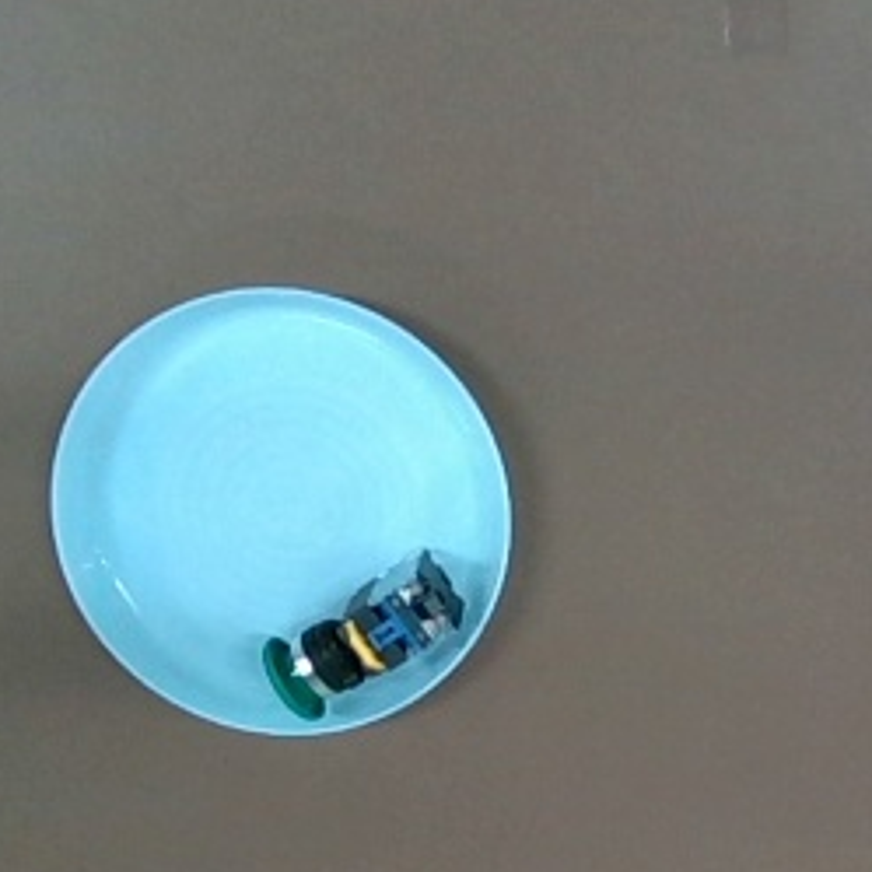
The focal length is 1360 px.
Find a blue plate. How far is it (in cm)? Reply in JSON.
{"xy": [267, 443], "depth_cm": 55.3}
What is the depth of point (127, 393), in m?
0.545
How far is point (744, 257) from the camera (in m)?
0.535
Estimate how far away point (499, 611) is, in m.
0.570
